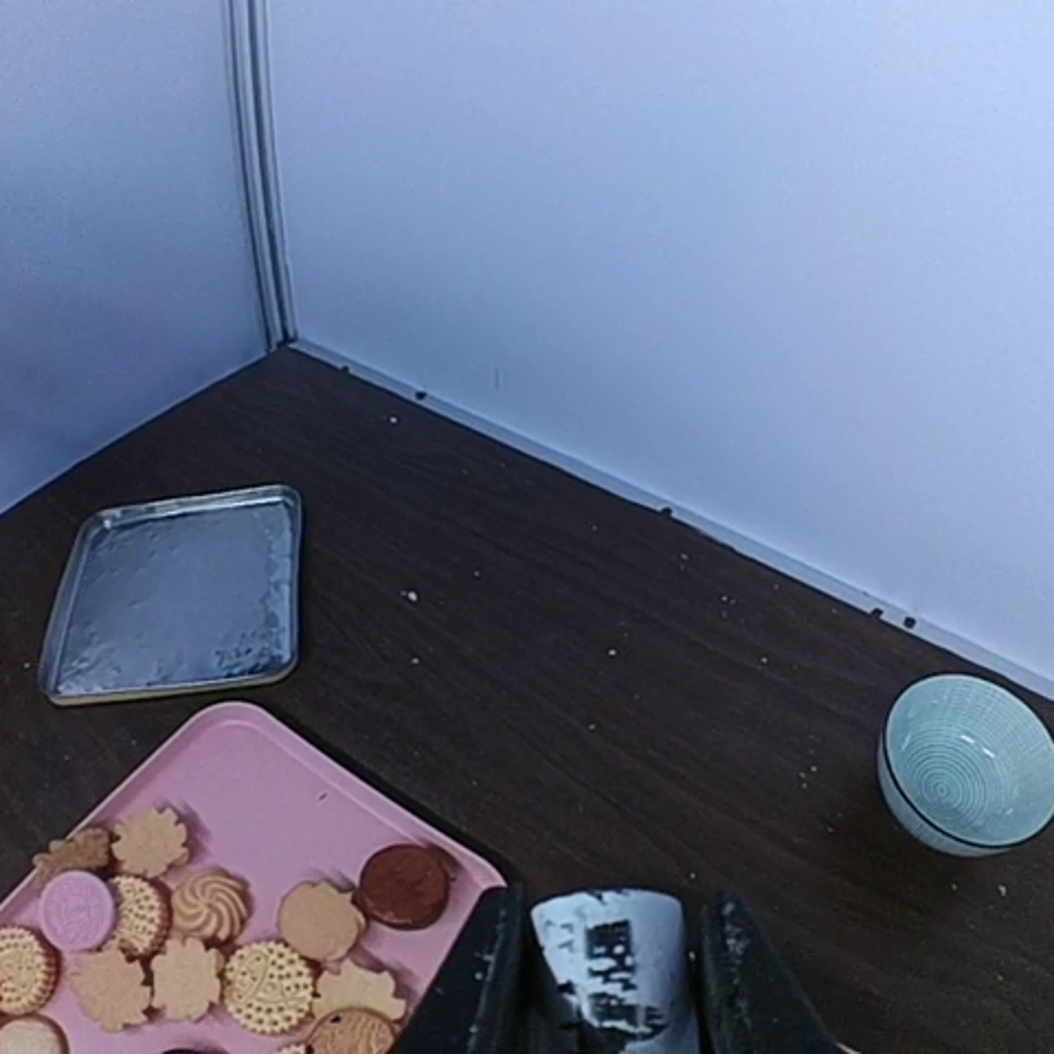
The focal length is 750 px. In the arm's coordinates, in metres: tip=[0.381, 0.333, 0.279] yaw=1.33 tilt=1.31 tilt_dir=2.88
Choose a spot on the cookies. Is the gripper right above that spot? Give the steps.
Cookies: pixel (268, 989)
Where the gripper would land: (615, 920)
Error right in the picture ≈ -0.140 m
Error up in the picture ≈ 0.040 m (measured in the arm's xy plane; from this camera angle, the point appears below the landing spot)
Picture right, in the arm's axes = (cos(yaw), sin(yaw)) = (cos(1.33), sin(1.33)) = (0.238, 0.971)
Picture up, in the arm's axes = (-sin(yaw), cos(yaw)) = (-0.971, 0.238)
Move = error right * picture right + error up * picture up = -0.140 * (0.238, 0.971) + 0.040 * (-0.971, 0.238) = (-0.072, -0.126) m
Target = tip + move = (0.381, 0.333) + (-0.072, -0.126) = (0.309, 0.207) m
Length of the move = sqrt((-0.072)^2 + (-0.126)^2) = 0.145 m
Lined up (within 0.02 m)? 0.145 >= 0.02, so no
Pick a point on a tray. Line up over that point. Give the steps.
Tray: pixel (275, 813)
Where the gripper would land: (615, 920)
Error right in the picture ≈ -0.161 m
Error up in the picture ≈ 0.139 m
Picture right, in the arm's axes = (cos(yaw), sin(yaw)) = (cos(1.33), sin(1.33)) = (0.238, 0.971)
Picture up, in the arm's axes = (-sin(yaw), cos(yaw)) = (-0.971, 0.238)
Move = error right * picture right + error up * picture up = -0.161 * (0.238, 0.971) + 0.139 * (-0.971, 0.238) = (-0.173, -0.123) m
Target = tip + move = (0.381, 0.333) + (-0.173, -0.123) = (0.208, 0.210) m
Length of the move = sqrt((-0.173)^2 + (-0.123)^2) = 0.212 m
Lined up to begin with (within 0.02 m)? 0.212 >= 0.02, so no
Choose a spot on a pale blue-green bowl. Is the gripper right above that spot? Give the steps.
Pale blue-green bowl: pixel (969, 763)
Where the gripper would land: (615, 920)
Error right in the picture ≈ 0.227 m
Error up in the picture ≈ 0.174 m
Picture right, in the arm's axes = (cos(yaw), sin(yaw)) = (cos(1.33), sin(1.33)) = (0.238, 0.971)
Picture up, in the arm's axes = (-sin(yaw), cos(yaw)) = (-0.971, 0.238)
Move = error right * picture right + error up * picture up = 0.227 * (0.238, 0.971) + 0.174 * (-0.971, 0.238) = (-0.115, 0.262) m
Target = tip + move = (0.381, 0.333) + (-0.115, 0.262) = (0.266, 0.595) m
Length of the move = sqrt((-0.115)^2 + 0.262^2) = 0.286 m
Lined up (within 0.02 m)? 0.286 >= 0.02, so no
